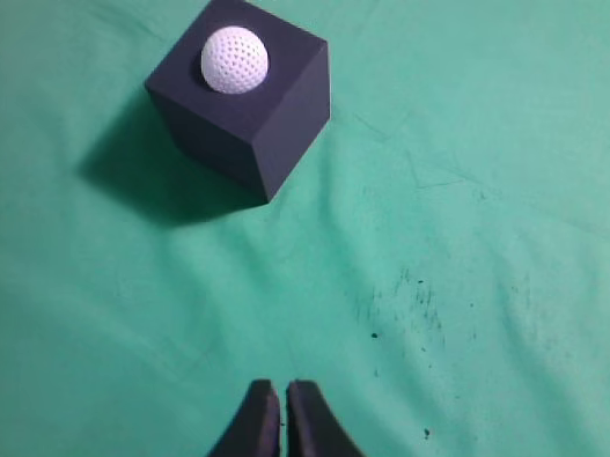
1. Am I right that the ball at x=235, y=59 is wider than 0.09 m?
nope
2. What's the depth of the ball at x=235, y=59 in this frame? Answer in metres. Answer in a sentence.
The camera sees the ball at x=235, y=59 at a depth of 0.331 m.
